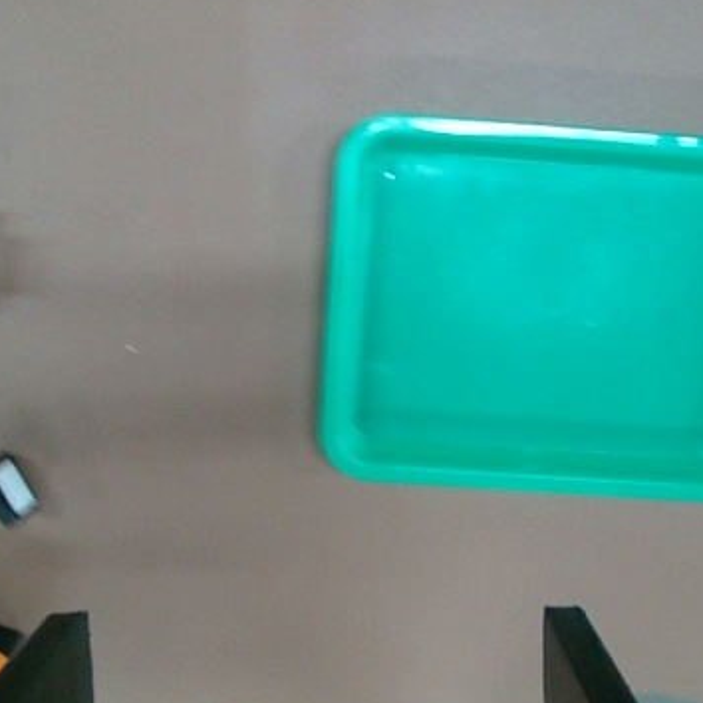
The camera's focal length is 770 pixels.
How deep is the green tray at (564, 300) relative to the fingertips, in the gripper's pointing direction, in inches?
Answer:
The green tray at (564, 300): 16 inches.
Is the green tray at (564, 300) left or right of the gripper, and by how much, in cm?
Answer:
For the green tray at (564, 300): 16 centimeters to the right.
